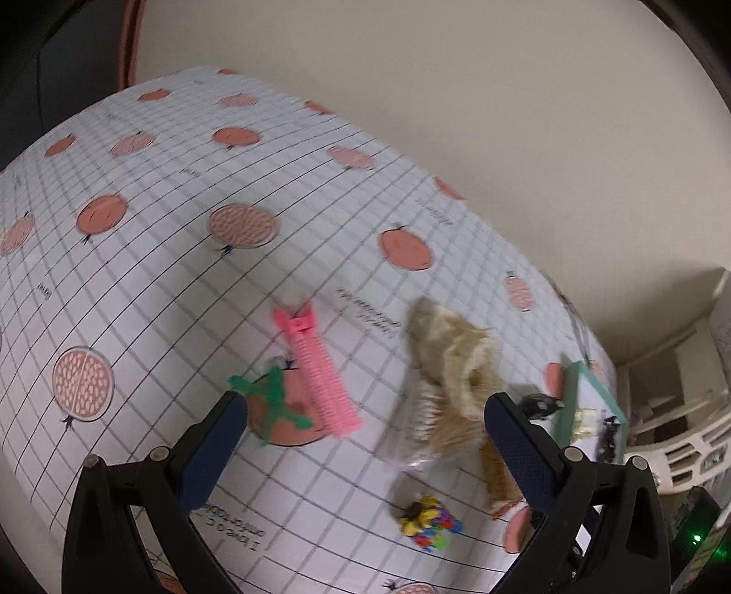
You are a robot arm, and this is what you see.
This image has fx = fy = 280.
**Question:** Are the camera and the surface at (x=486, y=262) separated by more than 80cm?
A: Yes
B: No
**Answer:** B

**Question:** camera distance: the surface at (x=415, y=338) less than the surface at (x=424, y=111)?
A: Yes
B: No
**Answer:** A

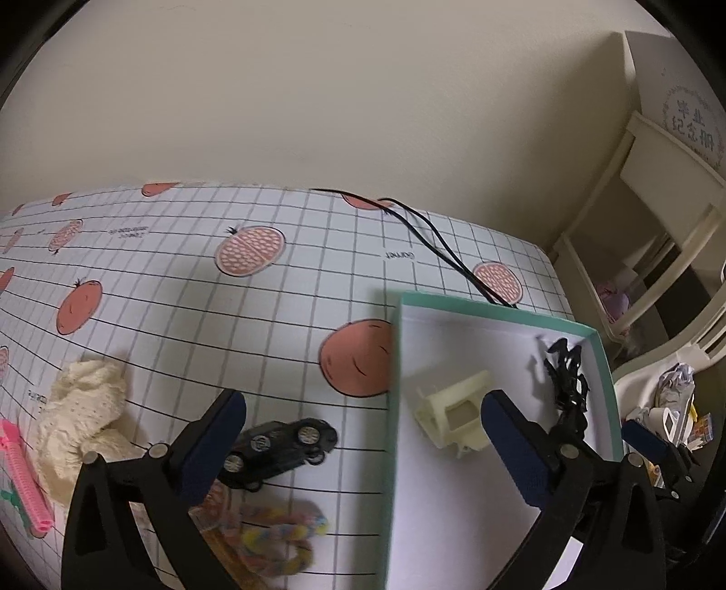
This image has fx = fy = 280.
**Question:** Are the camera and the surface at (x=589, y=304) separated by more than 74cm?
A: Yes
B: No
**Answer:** B

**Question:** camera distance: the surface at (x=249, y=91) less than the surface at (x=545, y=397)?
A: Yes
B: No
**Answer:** B

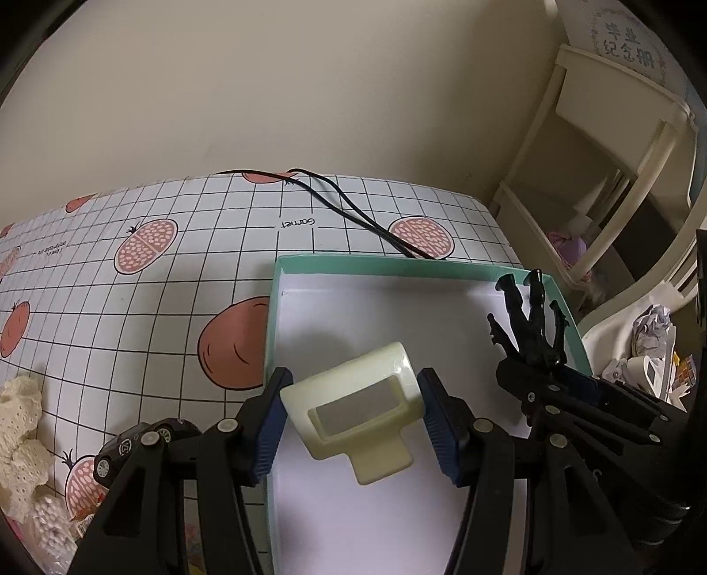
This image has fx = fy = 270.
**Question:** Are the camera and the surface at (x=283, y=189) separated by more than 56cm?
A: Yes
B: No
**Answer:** B

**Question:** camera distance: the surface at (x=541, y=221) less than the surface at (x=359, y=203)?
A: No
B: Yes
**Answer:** A

